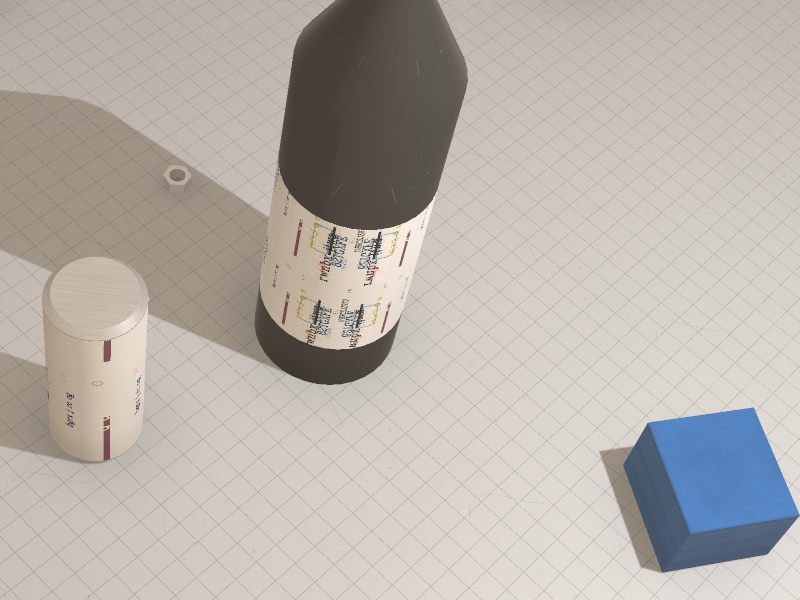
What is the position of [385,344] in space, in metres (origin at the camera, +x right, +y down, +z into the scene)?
(-0.009, 0.027, 0.902)

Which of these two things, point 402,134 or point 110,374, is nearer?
point 402,134

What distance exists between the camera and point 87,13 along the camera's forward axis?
1050 mm

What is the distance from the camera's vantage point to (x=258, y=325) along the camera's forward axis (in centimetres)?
90.9

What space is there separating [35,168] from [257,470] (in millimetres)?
258

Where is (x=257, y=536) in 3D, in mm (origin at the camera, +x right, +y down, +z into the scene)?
(-80, 133, 843)

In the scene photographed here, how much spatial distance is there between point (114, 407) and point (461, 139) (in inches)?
13.76

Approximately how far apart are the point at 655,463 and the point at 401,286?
7.04 inches

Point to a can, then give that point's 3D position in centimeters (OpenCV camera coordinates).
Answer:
(95,356), at (-15.4, 2.9, 75.9)

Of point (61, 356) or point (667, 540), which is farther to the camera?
point (667, 540)

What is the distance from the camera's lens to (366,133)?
721 mm

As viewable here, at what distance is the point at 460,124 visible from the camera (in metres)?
1.048

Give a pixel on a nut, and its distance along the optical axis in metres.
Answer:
[177, 184], 0.966 metres

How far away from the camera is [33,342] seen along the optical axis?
2.924 ft

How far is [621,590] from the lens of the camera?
2.823 feet

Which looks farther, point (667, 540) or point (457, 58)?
point (667, 540)

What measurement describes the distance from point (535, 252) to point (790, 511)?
24.8cm

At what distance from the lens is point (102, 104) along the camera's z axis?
100.5cm

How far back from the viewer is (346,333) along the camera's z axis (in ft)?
2.830
